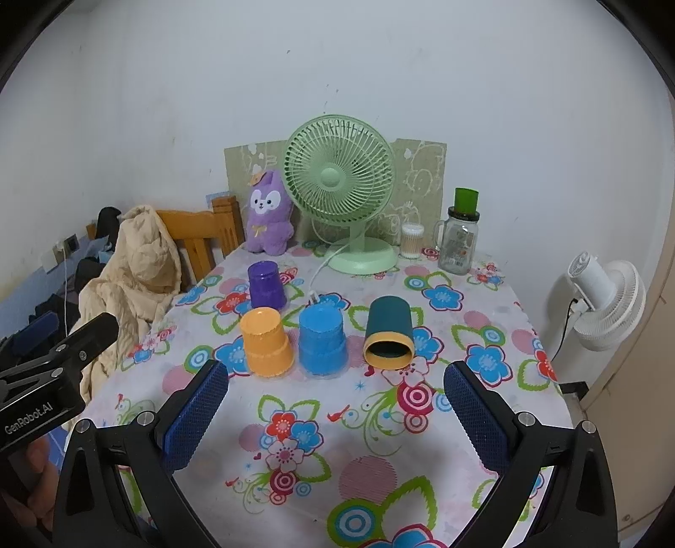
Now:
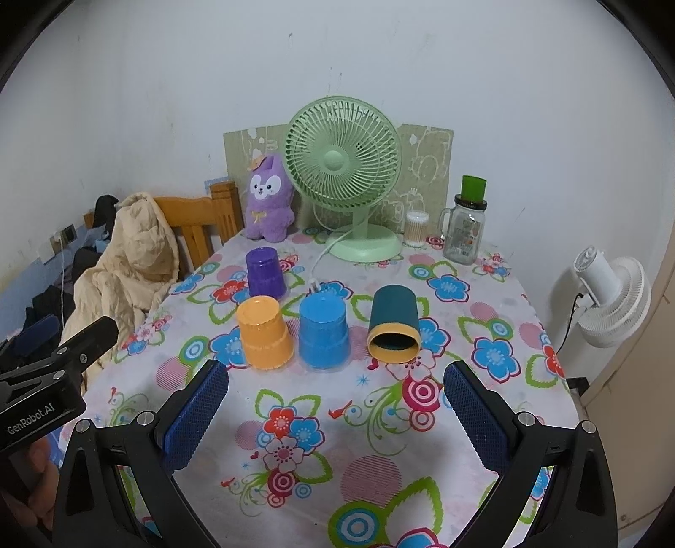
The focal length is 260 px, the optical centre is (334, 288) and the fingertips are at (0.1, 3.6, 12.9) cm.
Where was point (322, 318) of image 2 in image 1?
[320, 328]
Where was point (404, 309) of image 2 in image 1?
[399, 319]
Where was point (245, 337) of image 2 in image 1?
[248, 346]
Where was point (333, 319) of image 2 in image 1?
[331, 329]
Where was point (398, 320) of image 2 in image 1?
[393, 329]
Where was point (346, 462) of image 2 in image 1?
[344, 462]
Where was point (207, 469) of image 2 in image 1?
[211, 470]
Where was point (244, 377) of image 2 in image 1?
[247, 383]
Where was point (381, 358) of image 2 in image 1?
[377, 365]
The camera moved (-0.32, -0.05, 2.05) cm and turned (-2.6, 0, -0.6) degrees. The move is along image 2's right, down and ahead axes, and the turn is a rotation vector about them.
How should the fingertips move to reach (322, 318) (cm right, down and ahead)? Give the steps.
In image 1: (320, 328)
Lens distortion: small
Corrected for the turn = (320, 328) rotated by (2.6, 0, 0.6) degrees = (320, 316)
Parallax in x = 320 - 322 = -2 px, too small to triangulate
Depth by eye: about 27.7 cm
Right of the camera = (x - centre x) * depth / focal length = (322 - 334) * 27.7 / 260 = -1.3 cm
Down from the camera = (y - centre y) * depth / focal length = (318 - 288) * 27.7 / 260 = 3.2 cm
From the fingertips = (right, down, depth) - fingertips = (-1.3, 3.2, 27.7) - (0.1, 3.6, 12.9) = (-1.4, -0.4, 14.8) cm
Between the fingers? no
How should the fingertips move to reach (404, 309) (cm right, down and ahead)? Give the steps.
In image 1: (399, 319)
Lens distortion: small
Corrected for the turn = (399, 319) rotated by (2.6, 0, 0.6) degrees = (398, 308)
Parallax in x = 398 - 404 = -6 px, too small to triangulate
Depth by eye: about 32.4 cm
Right of the camera: about 8.9 cm
Down from the camera: about 2.7 cm
From the fingertips = (right, down, depth) - fingertips = (8.9, 2.7, 32.4) - (0.1, 3.6, 12.9) = (8.8, -0.9, 19.5) cm
Between the fingers? no
